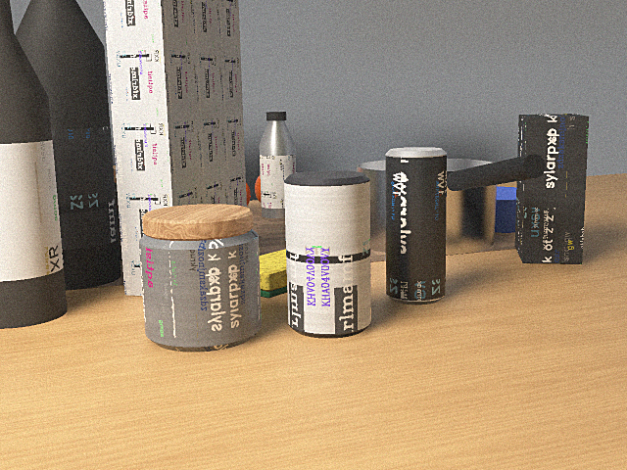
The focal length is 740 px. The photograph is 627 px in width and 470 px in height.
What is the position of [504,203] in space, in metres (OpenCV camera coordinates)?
(0.245, -0.041, 0.950)

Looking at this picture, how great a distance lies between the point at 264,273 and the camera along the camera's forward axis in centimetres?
67.6

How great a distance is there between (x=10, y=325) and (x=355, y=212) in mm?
299

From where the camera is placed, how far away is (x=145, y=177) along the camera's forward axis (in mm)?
666

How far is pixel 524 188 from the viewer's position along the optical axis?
30.46 inches

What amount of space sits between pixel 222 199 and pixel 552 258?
0.352 meters

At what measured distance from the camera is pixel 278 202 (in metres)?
1.104

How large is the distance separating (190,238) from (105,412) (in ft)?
0.449

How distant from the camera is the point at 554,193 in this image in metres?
0.767

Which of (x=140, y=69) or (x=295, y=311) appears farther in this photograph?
(x=140, y=69)

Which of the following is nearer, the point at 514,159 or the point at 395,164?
the point at 395,164

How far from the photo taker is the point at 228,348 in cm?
54.7

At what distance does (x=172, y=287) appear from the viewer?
52.7cm

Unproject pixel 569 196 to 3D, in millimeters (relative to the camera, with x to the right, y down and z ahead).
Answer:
(265, -40, 765)

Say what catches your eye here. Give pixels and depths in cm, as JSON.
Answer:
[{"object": "can", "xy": [415, 224], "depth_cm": 62.9}, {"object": "bottle", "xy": [275, 164], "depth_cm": 109.3}, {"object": "jar", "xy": [200, 277], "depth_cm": 52.4}]

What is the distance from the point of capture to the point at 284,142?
109.2 centimetres

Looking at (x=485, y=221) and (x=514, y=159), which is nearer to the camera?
(x=514, y=159)

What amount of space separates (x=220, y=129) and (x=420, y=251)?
10.28 inches
